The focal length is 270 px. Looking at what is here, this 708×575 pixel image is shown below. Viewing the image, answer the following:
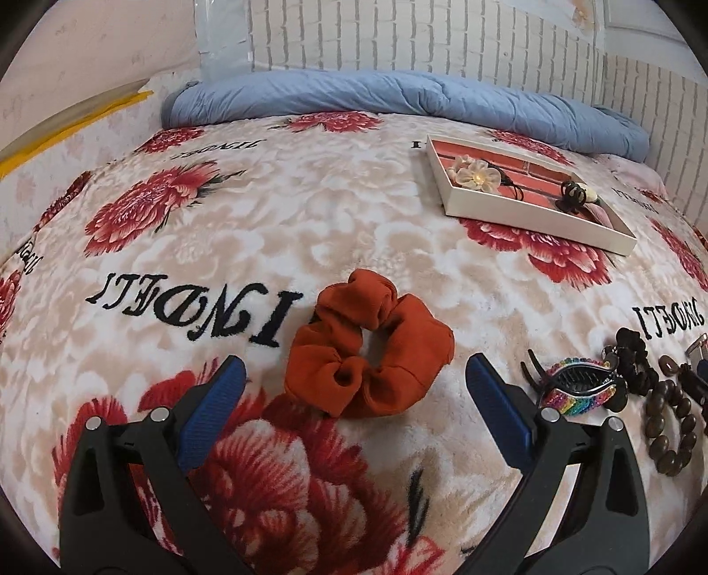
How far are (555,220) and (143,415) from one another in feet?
1.38

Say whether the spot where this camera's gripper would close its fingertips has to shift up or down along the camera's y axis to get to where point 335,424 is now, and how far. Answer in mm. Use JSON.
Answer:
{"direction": "down", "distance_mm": 39}

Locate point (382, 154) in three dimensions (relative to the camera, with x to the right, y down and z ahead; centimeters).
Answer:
(4.8, -21.4, 42.5)

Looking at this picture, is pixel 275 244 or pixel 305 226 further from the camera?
pixel 305 226

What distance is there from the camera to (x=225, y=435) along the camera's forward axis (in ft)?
0.38

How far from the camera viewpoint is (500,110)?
26.15 inches

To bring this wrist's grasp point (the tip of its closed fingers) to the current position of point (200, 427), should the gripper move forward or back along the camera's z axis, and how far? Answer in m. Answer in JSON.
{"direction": "back", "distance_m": 0.061}

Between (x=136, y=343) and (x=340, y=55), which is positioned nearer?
(x=136, y=343)

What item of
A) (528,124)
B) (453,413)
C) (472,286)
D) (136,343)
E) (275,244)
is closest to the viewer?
(453,413)

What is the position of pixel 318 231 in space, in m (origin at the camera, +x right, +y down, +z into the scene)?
(-0.034, -0.047, 0.254)

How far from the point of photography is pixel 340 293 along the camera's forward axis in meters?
0.14

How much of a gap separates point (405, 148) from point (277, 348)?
0.43m

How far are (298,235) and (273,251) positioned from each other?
1.22 inches

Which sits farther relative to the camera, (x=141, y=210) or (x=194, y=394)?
(x=141, y=210)

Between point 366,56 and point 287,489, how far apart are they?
135.7 cm

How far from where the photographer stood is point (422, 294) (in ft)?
0.66

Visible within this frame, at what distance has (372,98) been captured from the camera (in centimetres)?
69.8

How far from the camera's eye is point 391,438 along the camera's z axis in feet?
0.40

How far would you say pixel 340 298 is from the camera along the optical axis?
0.14m

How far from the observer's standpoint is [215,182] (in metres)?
0.35

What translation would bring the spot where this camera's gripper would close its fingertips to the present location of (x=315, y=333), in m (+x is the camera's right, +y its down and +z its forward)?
(-0.021, -0.006, 0.016)

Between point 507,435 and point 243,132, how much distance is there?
781 mm

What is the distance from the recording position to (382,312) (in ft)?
0.48

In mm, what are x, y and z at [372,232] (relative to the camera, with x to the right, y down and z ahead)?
(17, -46, 255)

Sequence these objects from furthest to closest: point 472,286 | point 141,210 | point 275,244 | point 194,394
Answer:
point 141,210 > point 275,244 > point 472,286 > point 194,394

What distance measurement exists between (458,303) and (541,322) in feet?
0.25

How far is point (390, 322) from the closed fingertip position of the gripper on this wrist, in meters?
0.03
